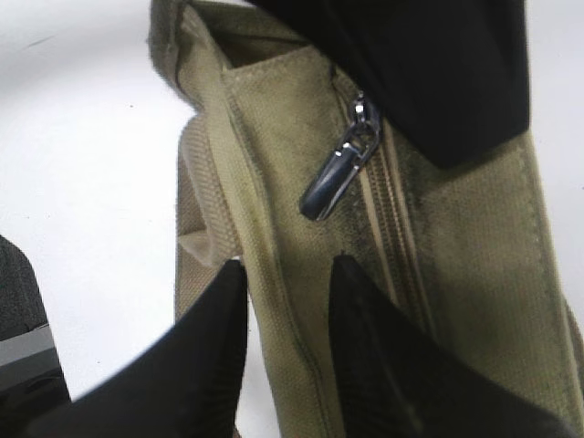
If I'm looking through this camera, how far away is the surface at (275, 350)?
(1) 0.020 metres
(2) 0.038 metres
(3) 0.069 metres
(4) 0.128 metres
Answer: (4)
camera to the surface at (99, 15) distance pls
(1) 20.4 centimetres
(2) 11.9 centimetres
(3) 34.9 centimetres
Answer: (3)
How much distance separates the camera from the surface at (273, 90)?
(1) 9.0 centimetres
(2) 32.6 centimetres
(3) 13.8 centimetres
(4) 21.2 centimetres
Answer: (3)
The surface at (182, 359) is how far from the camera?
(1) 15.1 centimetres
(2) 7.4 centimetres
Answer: (2)
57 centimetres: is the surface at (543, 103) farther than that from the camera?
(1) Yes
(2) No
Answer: (2)
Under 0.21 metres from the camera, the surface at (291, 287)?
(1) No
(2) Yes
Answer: (2)
